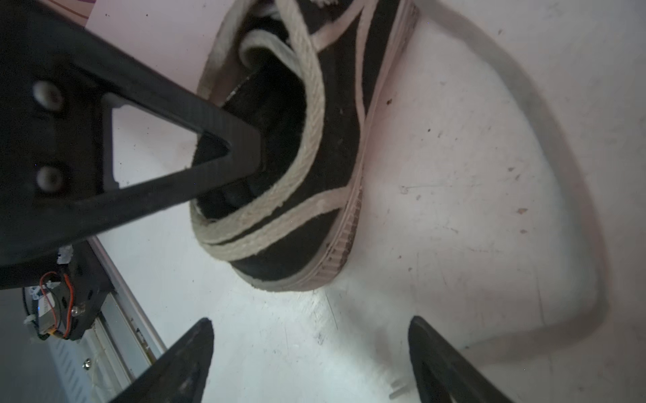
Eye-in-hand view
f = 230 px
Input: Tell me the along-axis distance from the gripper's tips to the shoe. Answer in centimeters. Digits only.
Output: 4
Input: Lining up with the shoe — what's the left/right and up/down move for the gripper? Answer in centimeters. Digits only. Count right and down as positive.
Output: [-1, -9]
